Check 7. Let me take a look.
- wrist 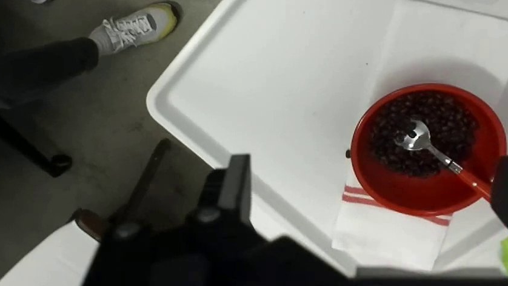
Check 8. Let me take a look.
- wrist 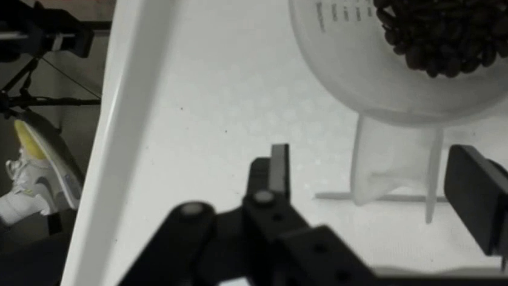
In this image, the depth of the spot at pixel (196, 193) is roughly 0.305 m.
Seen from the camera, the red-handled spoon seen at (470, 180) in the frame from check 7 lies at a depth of 0.493 m.
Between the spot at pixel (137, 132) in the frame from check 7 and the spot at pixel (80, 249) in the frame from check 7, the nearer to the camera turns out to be the spot at pixel (80, 249) in the frame from check 7.
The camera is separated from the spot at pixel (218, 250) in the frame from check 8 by 0.115 m.
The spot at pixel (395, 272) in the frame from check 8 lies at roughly 0.241 m from the camera.
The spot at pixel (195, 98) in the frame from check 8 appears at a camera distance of 0.286 m.
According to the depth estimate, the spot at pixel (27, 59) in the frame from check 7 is 1.110 m from the camera.
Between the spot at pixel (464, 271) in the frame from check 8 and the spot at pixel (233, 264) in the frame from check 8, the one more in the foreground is the spot at pixel (233, 264) in the frame from check 8.
